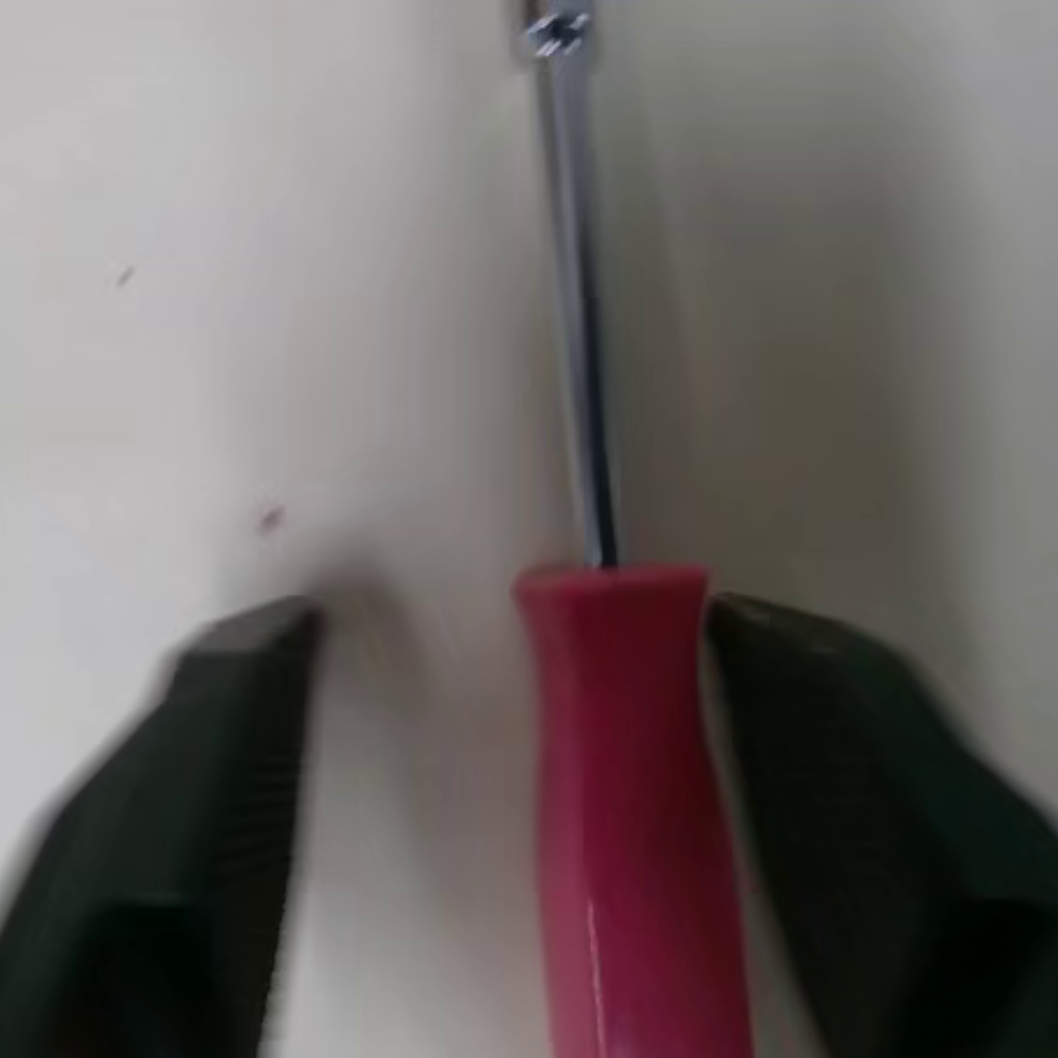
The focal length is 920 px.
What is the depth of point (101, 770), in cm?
6.9
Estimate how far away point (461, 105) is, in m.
0.099
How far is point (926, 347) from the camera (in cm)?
10.8
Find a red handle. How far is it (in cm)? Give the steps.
Location: (649, 1012)
Endpoints: (541, 854), (729, 837)
Apparent size = √((729 - 541)² + (854 - 837)²) = 189 px
Real size ≈ 2.0 cm
Distance = focal length · real size / apparent size = 920 · 2.0 / 189 = 9.7 cm
